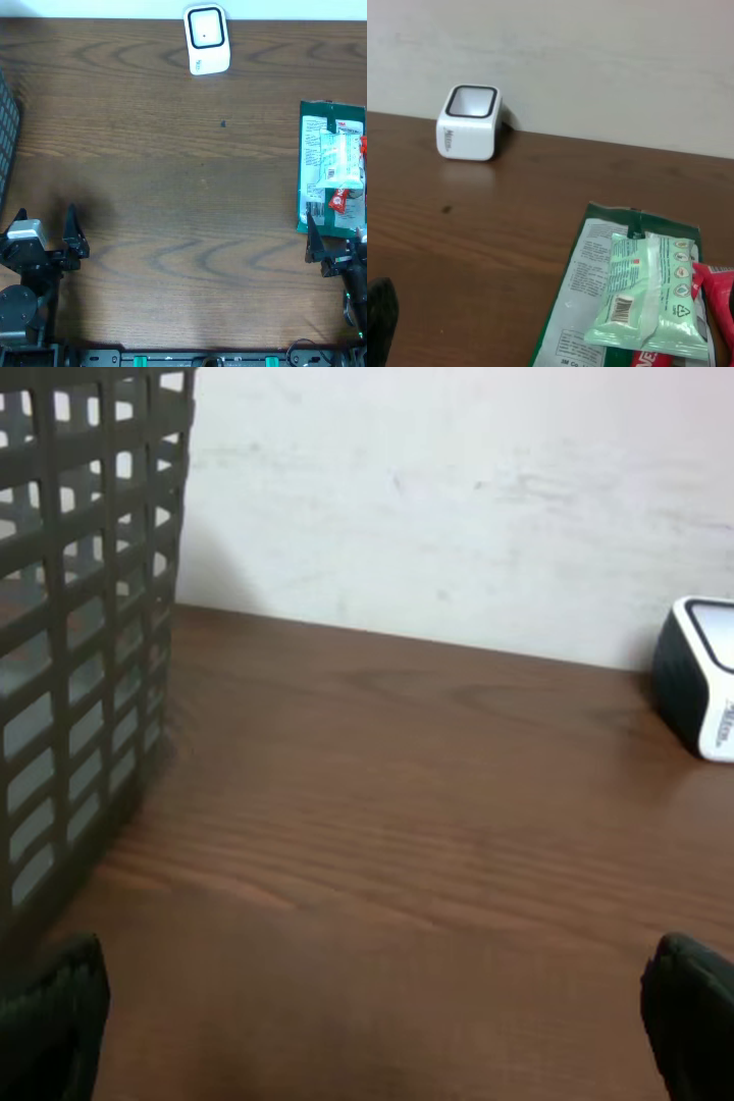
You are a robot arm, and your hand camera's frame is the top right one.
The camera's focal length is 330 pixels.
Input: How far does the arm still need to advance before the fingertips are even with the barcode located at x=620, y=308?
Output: About 0.125 m along the axis.
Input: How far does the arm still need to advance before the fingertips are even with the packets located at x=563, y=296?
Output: About 0.152 m along the axis.
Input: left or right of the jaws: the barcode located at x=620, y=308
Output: For the barcode located at x=620, y=308, it's right.
